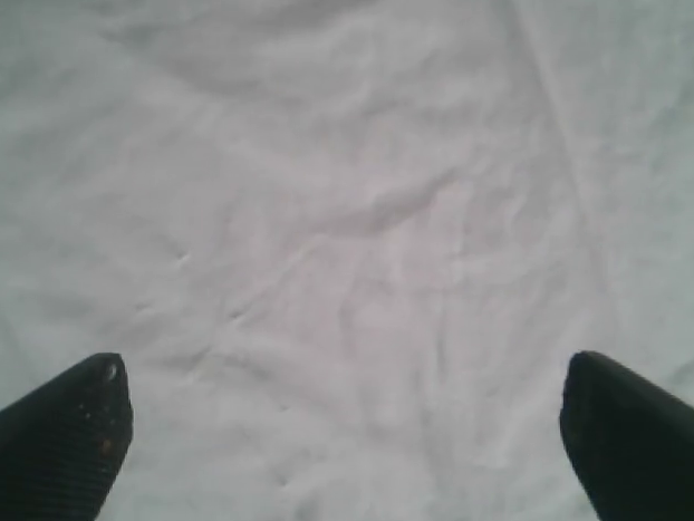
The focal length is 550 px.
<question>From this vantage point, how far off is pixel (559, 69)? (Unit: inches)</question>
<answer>I'd say 9.5 in.</answer>
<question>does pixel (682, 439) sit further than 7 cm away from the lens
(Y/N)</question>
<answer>Y.</answer>
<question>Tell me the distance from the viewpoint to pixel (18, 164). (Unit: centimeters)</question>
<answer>Pixel (18, 164) sits about 21.8 cm away.</answer>
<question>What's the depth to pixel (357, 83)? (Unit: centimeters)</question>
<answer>I'd estimate 22.6 cm.</answer>
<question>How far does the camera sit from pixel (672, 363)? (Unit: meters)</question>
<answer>Looks like 0.256 m.</answer>
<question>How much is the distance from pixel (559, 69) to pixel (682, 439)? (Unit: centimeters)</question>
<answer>The distance is about 19.7 cm.</answer>
